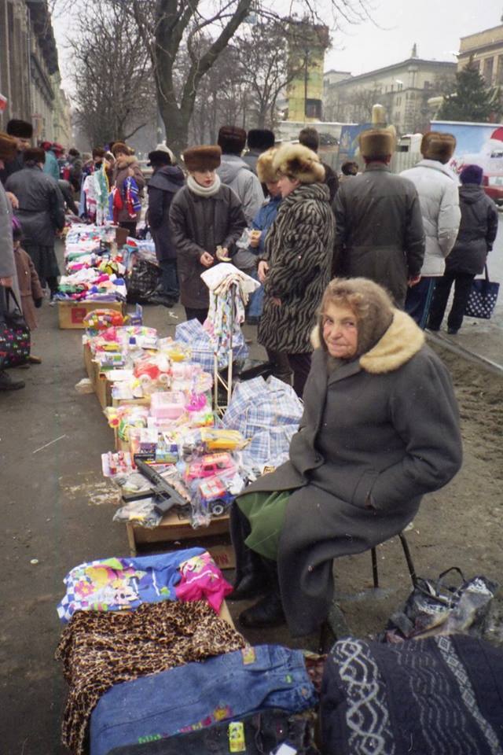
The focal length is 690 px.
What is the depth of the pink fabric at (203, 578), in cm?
288.3
